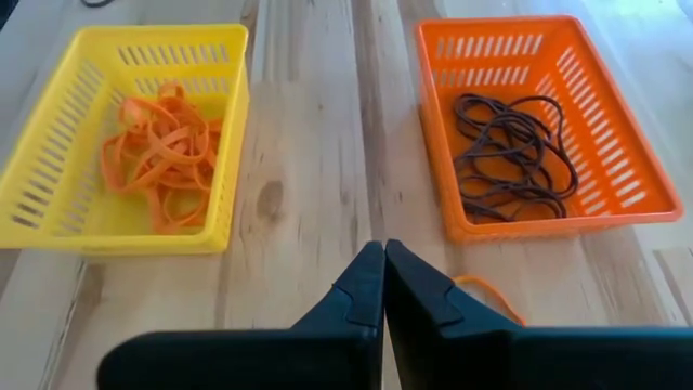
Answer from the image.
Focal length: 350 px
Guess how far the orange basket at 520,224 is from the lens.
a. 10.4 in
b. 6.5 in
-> b.
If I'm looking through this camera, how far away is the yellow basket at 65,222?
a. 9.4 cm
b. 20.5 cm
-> b.
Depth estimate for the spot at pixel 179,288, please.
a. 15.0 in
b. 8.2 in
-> b.
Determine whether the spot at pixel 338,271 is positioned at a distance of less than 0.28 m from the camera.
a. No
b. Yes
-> b.
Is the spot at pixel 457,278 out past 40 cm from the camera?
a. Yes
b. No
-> b.
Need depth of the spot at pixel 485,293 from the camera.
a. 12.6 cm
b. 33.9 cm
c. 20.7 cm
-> c.
